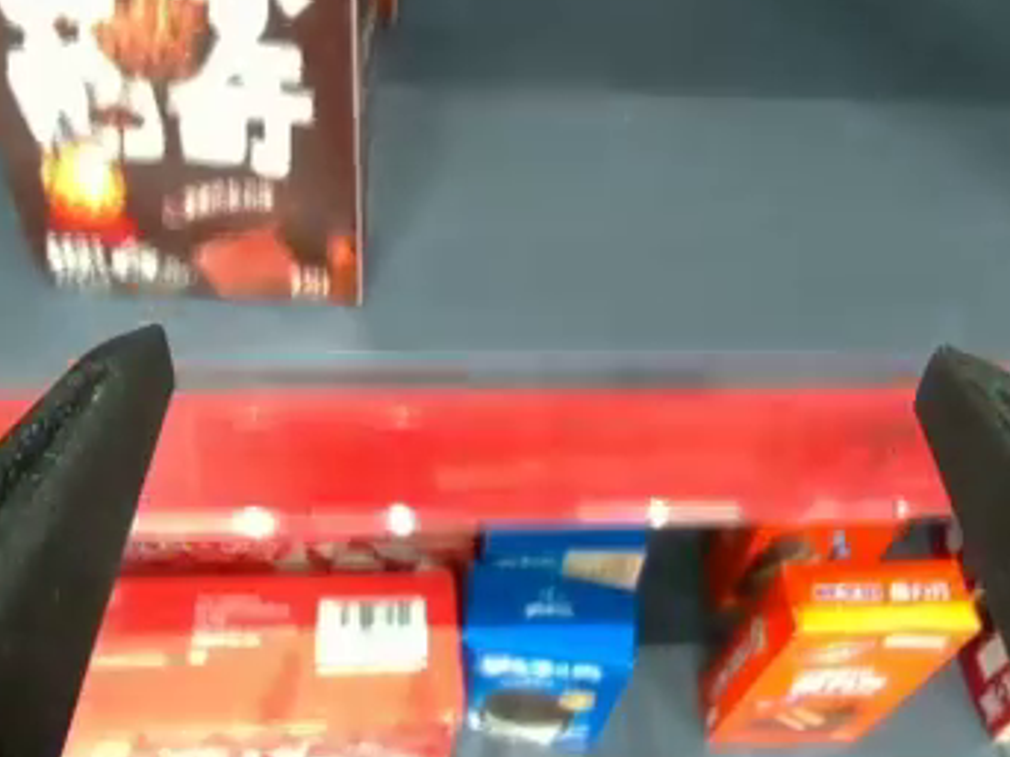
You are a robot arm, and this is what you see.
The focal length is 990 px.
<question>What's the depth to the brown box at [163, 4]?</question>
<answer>It's about 19.8 centimetres away.</answer>
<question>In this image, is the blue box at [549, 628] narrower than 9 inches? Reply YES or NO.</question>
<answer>YES</answer>
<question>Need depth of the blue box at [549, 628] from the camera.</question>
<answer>I'd say 54.0 centimetres.</answer>
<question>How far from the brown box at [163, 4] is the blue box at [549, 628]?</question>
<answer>It comes to 40.8 centimetres.</answer>
